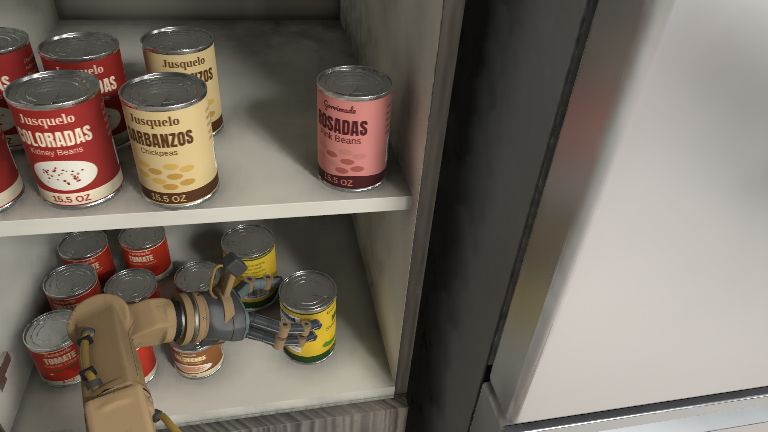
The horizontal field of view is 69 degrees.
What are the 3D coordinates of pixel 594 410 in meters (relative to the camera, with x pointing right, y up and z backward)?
(0.220, -0.204, -0.585)

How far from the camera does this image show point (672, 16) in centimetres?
32.3

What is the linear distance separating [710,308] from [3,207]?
0.664 m

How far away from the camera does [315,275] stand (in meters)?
0.772

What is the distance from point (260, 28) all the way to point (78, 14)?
30.1cm

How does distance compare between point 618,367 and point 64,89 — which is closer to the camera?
point 64,89

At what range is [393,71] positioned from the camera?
0.643 m

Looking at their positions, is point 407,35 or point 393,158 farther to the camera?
point 393,158

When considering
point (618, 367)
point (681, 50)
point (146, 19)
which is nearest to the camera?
point (681, 50)

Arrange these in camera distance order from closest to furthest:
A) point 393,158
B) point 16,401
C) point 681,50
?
point 681,50
point 393,158
point 16,401

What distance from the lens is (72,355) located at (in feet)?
2.317

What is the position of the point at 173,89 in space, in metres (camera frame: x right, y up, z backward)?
(-0.196, 0.118, -0.520)

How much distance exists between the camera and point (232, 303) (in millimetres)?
656

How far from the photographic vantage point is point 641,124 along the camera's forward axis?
366 millimetres

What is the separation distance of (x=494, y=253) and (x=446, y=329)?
0.714 ft

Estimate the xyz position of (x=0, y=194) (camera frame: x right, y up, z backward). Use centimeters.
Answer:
(-35.6, 2.0, -51.9)

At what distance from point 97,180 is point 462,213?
1.276ft

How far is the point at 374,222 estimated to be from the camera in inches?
32.57

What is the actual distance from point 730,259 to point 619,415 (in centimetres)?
22.7

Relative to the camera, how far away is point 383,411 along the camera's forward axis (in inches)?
29.80

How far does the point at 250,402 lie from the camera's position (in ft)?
2.386

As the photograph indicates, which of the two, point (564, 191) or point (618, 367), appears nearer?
point (564, 191)

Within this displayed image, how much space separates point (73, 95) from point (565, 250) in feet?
1.453
